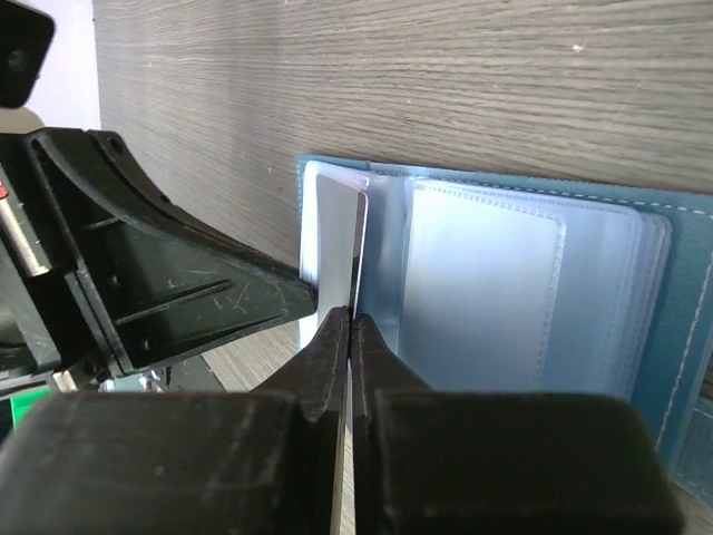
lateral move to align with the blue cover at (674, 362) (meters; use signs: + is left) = -0.071
